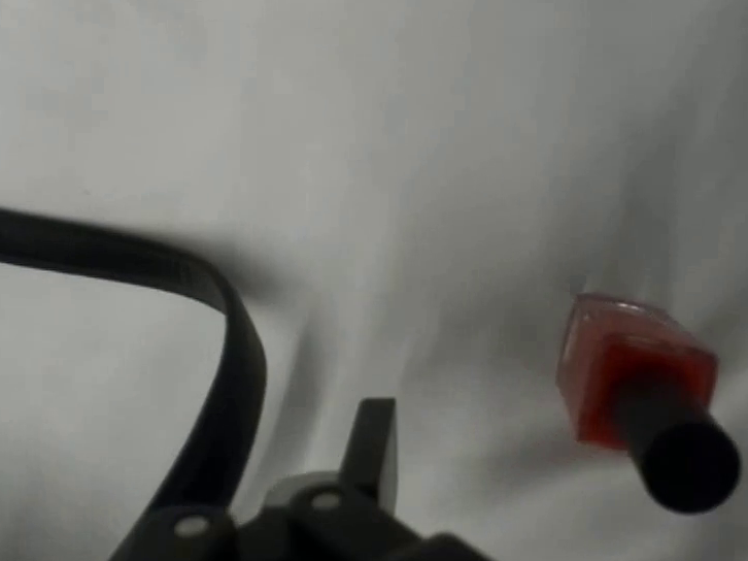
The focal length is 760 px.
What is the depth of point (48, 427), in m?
0.219
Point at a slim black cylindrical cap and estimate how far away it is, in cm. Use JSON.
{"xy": [681, 447], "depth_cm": 13.1}
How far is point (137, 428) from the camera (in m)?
0.218
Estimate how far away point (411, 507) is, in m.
0.220
